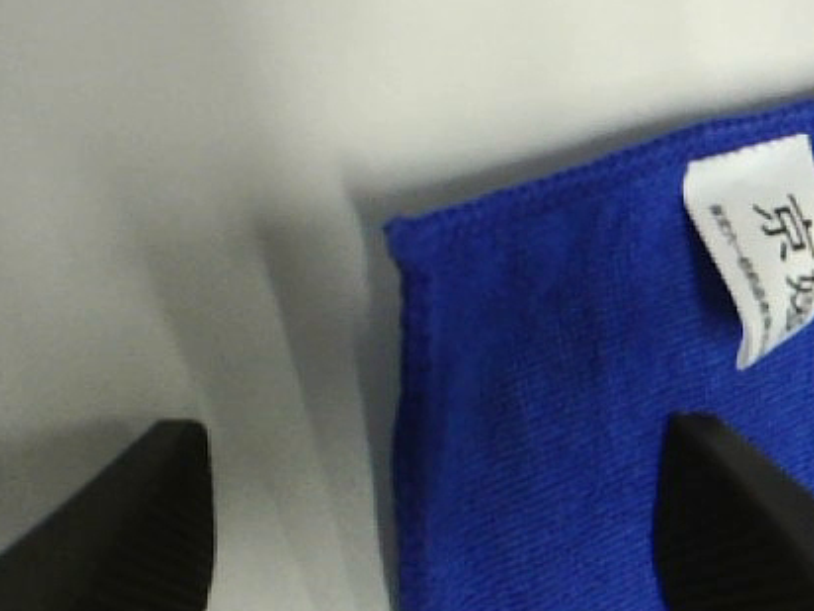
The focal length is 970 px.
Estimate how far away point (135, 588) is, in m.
0.093
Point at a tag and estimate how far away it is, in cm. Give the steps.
Position in the image: (763, 248)
Edge pixels: (739, 149), (799, 329)
Apparent size = sqrt((799 - 739)^2 + (329 - 149)^2) = 190 px
Actual size ≈ 3.0 cm
Depth = focal length * actual size / apparent size = 970 * 3.0 / 190 = 15.3 cm
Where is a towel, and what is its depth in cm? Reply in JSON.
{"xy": [591, 457], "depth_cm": 14.8}
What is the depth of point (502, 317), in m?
0.140
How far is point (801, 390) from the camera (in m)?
0.164
